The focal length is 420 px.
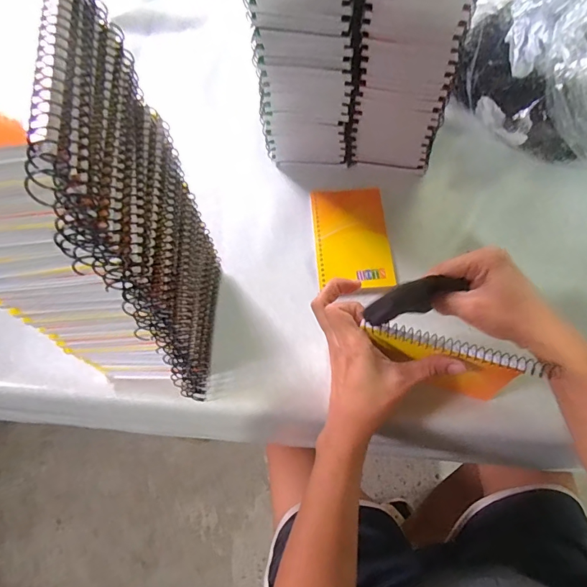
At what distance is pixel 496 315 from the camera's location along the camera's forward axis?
12.00 inches

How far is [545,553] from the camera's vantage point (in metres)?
0.440

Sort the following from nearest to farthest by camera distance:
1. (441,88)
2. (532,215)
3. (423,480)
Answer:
(441,88)
(532,215)
(423,480)

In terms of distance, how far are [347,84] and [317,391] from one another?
299mm

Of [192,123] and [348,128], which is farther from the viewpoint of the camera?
[192,123]

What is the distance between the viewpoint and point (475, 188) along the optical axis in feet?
1.625

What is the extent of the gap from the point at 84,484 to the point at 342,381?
3.368 ft

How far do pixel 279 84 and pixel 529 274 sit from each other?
322mm

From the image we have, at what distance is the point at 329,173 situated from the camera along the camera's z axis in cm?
51.6

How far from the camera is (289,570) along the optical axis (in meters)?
0.295

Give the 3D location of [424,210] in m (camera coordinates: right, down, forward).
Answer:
(0.152, -0.093, 0.479)

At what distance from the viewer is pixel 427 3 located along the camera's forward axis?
0.361 metres

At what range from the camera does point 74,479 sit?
1.079 m

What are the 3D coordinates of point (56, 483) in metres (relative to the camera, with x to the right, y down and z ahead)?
(-0.599, 0.490, 1.081)

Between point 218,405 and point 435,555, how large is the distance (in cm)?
29.5

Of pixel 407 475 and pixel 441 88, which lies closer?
pixel 441 88

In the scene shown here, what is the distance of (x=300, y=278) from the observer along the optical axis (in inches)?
17.37

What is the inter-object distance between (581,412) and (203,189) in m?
0.440

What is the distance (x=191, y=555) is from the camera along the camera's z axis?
100.5 cm

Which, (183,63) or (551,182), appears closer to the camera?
(551,182)

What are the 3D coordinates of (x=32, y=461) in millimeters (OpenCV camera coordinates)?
(-671, 443, 1112)

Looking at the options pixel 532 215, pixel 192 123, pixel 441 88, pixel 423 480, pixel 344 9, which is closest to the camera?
pixel 344 9

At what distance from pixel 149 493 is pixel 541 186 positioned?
109.9cm
